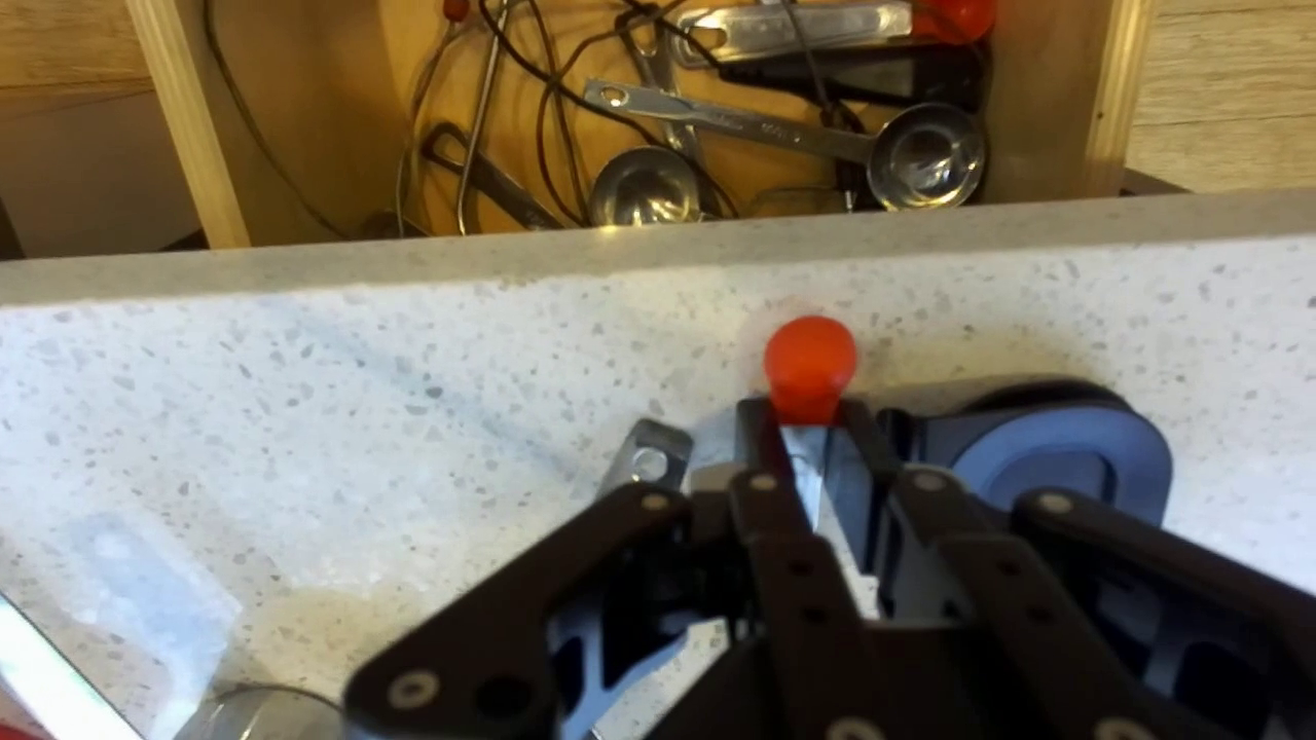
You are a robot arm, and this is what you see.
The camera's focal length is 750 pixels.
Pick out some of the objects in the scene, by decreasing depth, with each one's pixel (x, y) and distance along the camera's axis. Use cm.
metal utensil: [485, 176], 28.8 cm
metal utensil: [647, 185], 27.9 cm
metal measuring spoon: [643, 186], 27.9 cm
metal utensil: [927, 155], 27.4 cm
black-handled utensil: [897, 76], 27.0 cm
wooden drawer: [327, 83], 25.3 cm
metal utensil: [655, 452], 17.1 cm

